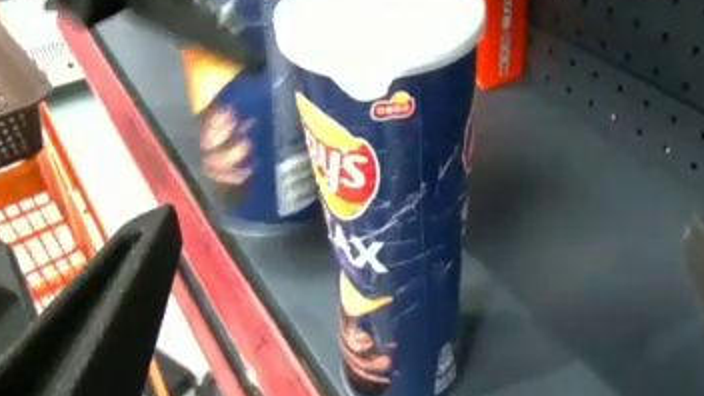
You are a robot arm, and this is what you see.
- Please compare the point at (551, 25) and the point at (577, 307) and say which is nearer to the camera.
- The point at (577, 307).
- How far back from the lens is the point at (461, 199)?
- ~254 millimeters.
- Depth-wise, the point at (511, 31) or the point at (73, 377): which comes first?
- The point at (73, 377).
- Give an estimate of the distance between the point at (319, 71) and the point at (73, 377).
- ~137 millimeters.
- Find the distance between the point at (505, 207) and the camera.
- ~435 millimeters.
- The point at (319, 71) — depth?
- ~203 millimeters.
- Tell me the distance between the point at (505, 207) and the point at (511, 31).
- ~159 millimeters.
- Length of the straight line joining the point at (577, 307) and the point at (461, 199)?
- ~151 millimeters.
